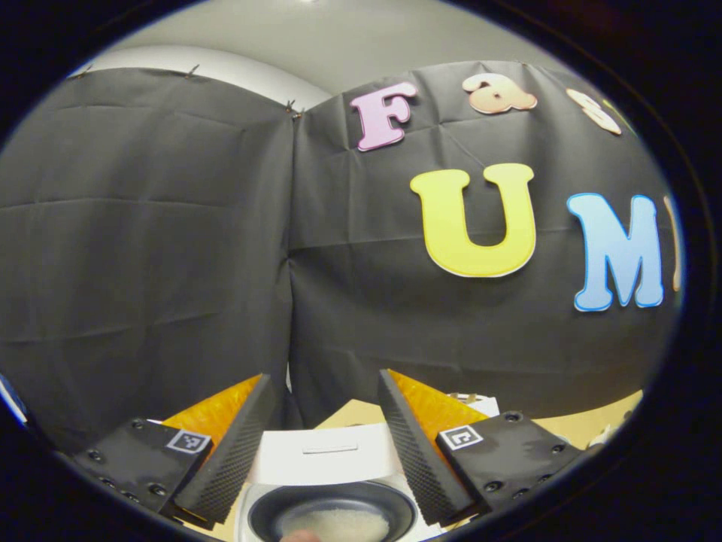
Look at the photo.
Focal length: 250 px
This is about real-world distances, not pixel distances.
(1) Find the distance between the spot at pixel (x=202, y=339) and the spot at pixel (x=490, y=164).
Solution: 104.1 centimeters.
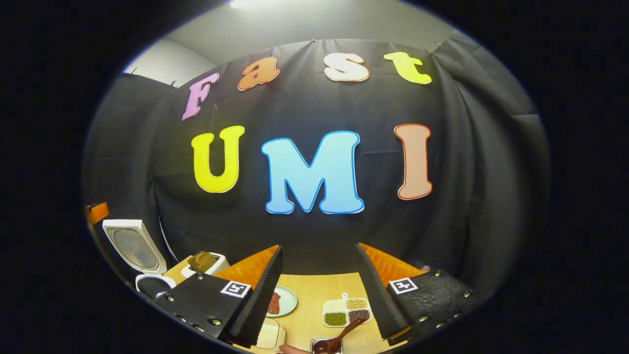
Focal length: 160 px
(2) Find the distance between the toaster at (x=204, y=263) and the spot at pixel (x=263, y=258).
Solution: 48.9 centimeters.
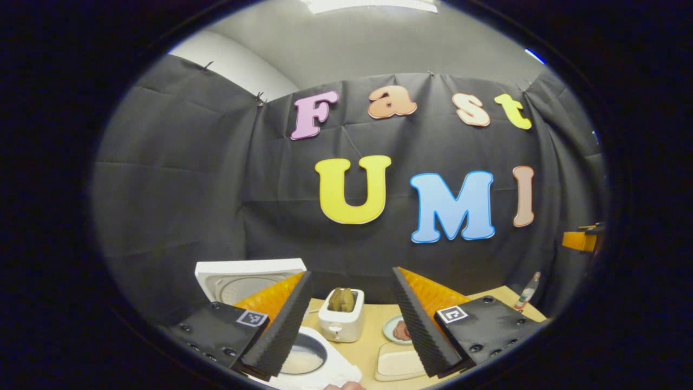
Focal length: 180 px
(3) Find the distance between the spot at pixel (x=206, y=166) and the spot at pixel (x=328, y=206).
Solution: 71.6 centimeters.
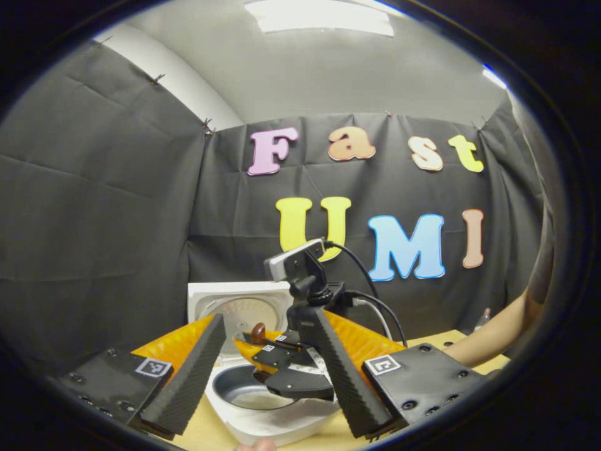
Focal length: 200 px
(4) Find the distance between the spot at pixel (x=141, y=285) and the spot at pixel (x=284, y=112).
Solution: 268.7 centimeters.
